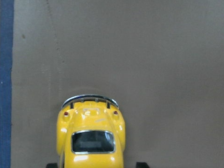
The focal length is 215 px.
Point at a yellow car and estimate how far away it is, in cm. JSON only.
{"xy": [91, 161], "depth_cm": 12.9}
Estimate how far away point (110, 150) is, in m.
0.133
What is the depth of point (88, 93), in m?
0.163
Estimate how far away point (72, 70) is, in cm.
16.2
